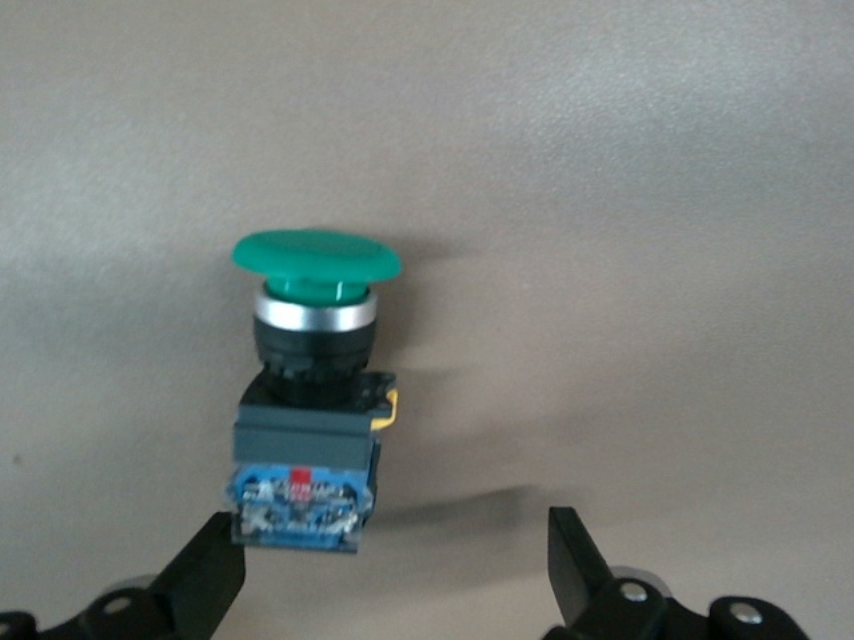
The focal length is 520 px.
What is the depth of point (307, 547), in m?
0.13
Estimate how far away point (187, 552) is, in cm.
12.6
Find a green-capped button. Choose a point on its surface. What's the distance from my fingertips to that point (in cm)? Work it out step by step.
Where the fingertips would meet: at (398, 521), depth ~ 16.4 cm
Green-capped button: at (312, 267), depth ~ 11.5 cm
Ahead = object depth - fingertip depth = 11.5 - 16.4 = -4.9 cm
Right of the fingertips ~ -1.6 cm
Down from the fingertips ~ -7.5 cm
Distance = sqrt(ahead**2 + right**2 + down**2) = sqrt((-4.9)**2 + (-1.6)**2 + (-7.5)**2) = 9.1 cm
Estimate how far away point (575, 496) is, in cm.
16.1
